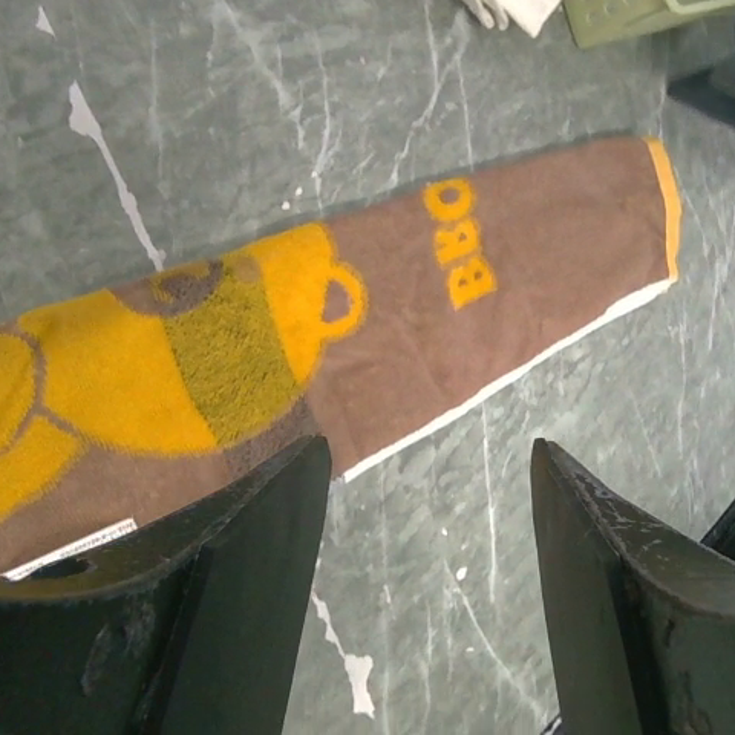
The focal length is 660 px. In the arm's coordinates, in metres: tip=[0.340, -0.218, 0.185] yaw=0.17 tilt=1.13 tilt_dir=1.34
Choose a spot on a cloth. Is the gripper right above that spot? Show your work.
Cloth: at (345, 333)
Spot straight below the gripper: (186, 441)
Offset right in the image ≈ 0.074 m
Offset up in the image ≈ 0.054 m
Image right, in the arm's axes = (cos(yaw), sin(yaw)) = (cos(0.17), sin(0.17)) = (0.986, 0.169)
Image up, in the arm's axes = (-sin(yaw), cos(yaw)) = (-0.169, 0.986)
Move = offset right × image right + offset up × image up = 0.074 × (0.986, 0.169) + 0.054 × (-0.169, 0.986) = (0.064, 0.066) m
Goal = tip + move = (0.340, -0.218) + (0.064, 0.066) = (0.404, -0.152) m
Distance to move = √(0.064² + 0.066²) = 0.092 m
Lined up (within 0.02 m)? 0.092 ≥ 0.02, so no
